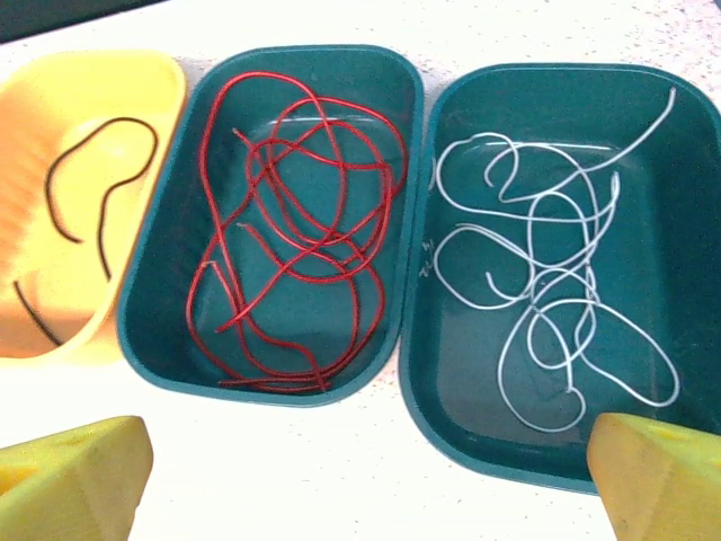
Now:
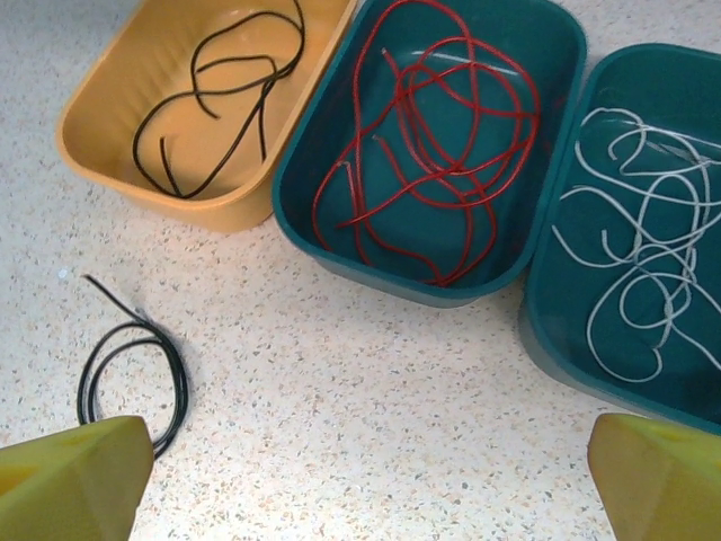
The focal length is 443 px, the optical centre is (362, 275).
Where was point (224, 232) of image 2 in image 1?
[101, 367]
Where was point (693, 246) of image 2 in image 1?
[589, 262]
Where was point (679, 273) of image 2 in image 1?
[582, 295]
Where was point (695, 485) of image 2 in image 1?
on the gripper
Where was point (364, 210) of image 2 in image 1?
[244, 305]
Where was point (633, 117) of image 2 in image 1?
[500, 137]
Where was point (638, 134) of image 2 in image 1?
[510, 153]
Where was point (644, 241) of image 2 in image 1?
[538, 269]
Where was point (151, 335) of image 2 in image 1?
hidden
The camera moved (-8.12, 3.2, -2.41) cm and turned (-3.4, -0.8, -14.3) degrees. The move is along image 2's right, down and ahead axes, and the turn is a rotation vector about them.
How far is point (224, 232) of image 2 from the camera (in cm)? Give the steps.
Same point in image 1: (101, 367)
Lens distortion: small
With the camera's turn undone = (101, 367) rotated by (3.4, 0.8, 14.3) degrees = (100, 274)
Shift in x = 100 - 224 = -124 px
Pixels from centre = 100 - 362 = -262 px
Depth = (focal length × move right - pixels from centre × move ahead) / shift = (443 × (-8.12) - (-262) × (-2.41)) / (-124) = (-3597.16 - 631.42) / (-124) = -4228.58 / (-124) = 34.1 cm
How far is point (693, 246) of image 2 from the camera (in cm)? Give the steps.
Same point in image 1: (589, 262)
Lens distortion: small
With the camera's turn undone = (589, 262) rotated by (3.4, 0.8, 14.3) degrees = (596, 293)
Shift in x = 596 - 693 = -97 px
Pixels from centre = 596 - 362 = 234 px
Depth = (focal length × move right - pixels from centre × move ahead) / shift = (443 × (-8.12) - 234 × (-2.41)) / (-97) = (-3597.16 - (-563.94)) / (-97) = -3033.22 / (-97) = 31.3 cm
